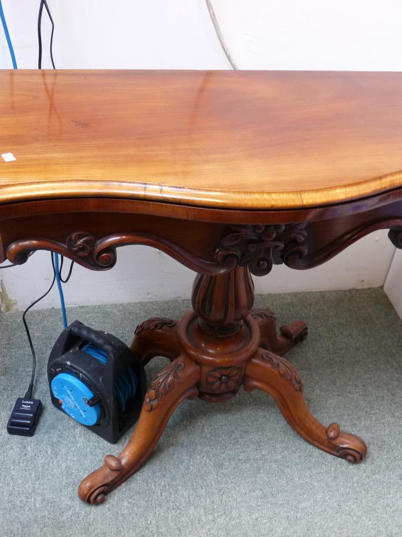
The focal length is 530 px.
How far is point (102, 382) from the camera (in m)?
1.06
